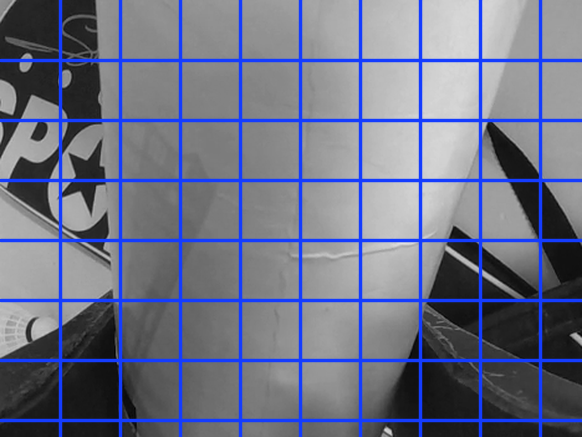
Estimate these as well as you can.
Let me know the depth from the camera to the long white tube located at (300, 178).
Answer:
It's about 69 millimetres away.
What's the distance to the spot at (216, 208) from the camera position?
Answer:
Close to 71 millimetres.
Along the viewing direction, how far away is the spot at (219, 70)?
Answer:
63 millimetres.
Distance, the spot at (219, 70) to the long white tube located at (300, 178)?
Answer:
About 17 millimetres apart.
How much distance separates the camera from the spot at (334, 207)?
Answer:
Somewhere near 71 millimetres.
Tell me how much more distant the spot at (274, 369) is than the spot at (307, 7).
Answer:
23 millimetres more distance.
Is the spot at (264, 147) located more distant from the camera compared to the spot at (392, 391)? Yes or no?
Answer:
No
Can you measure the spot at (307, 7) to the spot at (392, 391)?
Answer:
They're about 76 millimetres apart.
